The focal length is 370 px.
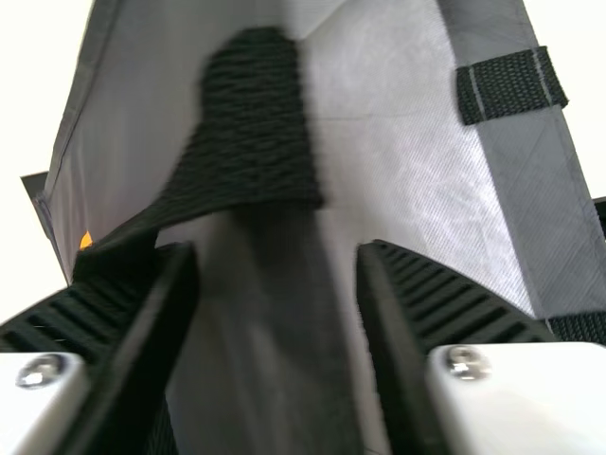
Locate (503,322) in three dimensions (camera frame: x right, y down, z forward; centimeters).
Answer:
(4.1, 2.0, 7.7)

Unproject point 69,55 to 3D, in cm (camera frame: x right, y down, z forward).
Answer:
(-26.6, -19.5, 41.8)

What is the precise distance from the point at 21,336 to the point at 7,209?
38.1cm

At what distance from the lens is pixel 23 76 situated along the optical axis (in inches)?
15.44

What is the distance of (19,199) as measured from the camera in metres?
0.37

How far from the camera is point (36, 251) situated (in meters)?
0.37

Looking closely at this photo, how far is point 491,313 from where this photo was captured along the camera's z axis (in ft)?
0.26

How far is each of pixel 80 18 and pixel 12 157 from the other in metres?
0.18

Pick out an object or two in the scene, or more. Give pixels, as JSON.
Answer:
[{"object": "black strap", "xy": [251, 124]}]

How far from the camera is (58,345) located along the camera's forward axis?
0.07 m

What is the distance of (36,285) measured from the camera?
1.200 ft

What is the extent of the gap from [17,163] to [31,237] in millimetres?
78

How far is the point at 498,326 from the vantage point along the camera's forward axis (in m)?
0.08

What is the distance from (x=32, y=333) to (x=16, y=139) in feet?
1.33

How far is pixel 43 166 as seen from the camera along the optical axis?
38.6cm
